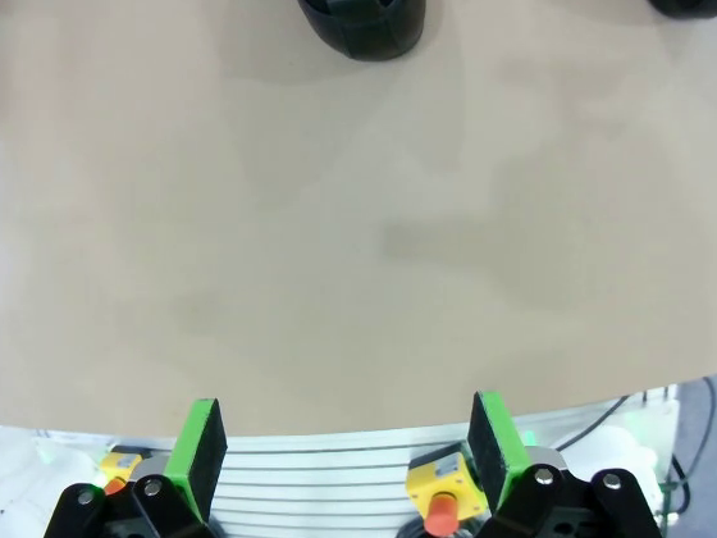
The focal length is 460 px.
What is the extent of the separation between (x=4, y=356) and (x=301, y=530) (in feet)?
1.617

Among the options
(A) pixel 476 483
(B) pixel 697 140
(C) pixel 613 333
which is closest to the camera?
(B) pixel 697 140

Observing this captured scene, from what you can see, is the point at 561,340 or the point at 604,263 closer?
the point at 604,263

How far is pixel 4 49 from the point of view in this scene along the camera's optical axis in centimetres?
33.8

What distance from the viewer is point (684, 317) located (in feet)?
0.999

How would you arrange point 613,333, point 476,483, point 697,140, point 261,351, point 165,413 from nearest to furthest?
point 697,140 → point 613,333 → point 261,351 → point 165,413 → point 476,483

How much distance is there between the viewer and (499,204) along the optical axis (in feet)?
1.015

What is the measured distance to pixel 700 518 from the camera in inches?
51.18

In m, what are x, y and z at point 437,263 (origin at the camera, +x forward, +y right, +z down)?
(0.330, 0.056, -0.004)

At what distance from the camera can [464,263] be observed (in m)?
0.326

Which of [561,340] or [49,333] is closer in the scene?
[561,340]

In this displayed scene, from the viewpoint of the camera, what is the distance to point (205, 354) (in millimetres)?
391

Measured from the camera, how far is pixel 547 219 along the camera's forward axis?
306 millimetres

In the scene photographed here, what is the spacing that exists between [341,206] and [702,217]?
0.276 meters

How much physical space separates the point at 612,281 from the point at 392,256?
16.7cm

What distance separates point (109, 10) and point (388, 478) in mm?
609

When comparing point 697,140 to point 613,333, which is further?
point 613,333

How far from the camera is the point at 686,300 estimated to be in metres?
0.300

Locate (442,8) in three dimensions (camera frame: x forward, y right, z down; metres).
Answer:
(0.276, 0.058, -0.175)

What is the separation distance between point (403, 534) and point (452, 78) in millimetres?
563

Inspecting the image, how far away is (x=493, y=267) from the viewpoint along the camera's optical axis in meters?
0.323

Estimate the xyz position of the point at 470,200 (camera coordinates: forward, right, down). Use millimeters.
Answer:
(312, 77, -47)

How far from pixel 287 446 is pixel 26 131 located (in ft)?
1.610
